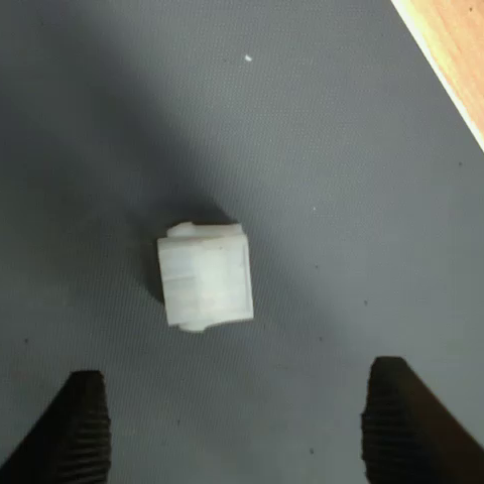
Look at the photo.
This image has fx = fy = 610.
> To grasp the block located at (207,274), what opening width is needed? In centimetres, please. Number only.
2.4
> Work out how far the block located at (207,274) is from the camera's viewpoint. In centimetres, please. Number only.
16.3
